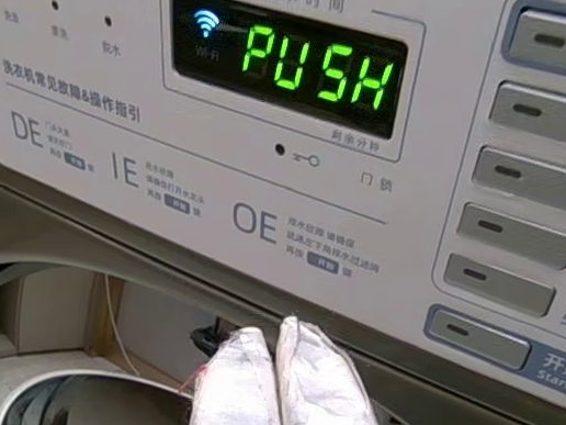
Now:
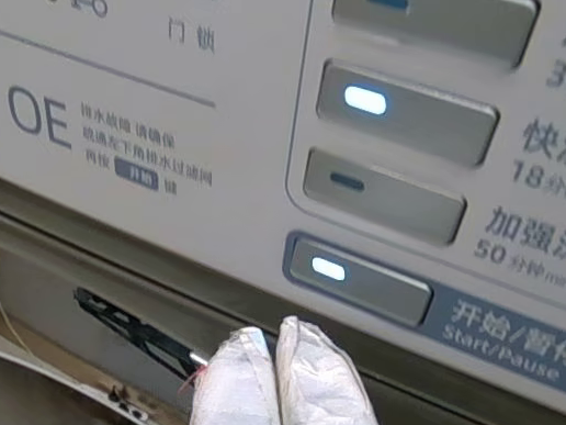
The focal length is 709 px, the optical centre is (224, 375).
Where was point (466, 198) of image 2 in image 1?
[555, 287]
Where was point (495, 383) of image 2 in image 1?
out of view
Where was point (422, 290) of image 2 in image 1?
[523, 345]
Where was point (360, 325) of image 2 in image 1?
[477, 368]
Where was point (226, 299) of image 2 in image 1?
[380, 350]
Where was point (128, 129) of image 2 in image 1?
[321, 234]
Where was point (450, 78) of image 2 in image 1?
[546, 217]
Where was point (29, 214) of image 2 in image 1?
[230, 285]
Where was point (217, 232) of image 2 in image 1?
[378, 303]
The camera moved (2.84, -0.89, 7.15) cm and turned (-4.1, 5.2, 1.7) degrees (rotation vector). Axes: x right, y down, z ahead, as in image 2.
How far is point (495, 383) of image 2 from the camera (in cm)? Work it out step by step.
Same point in image 1: out of view, so can't triangulate
Depth: about 14.2 cm
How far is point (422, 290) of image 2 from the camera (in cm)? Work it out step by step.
Same point in image 1: (523, 345)
Lens distortion: small
Corrected for the turn = (523, 345) rotated by (4.1, -5.2, -1.7) degrees = (450, 288)
Disparity in x = 450 - 422 = 28 px
Pixels from centre = 450 - 224 = 226 px
Depth = (focal length * move right - pixels from centre * move ahead) / disparity = (709 * 2.84 - 226 * 7.15) / 28 = (2013.56 - 1615.9) / 28 = 397.66 / 28 = 14.2 cm
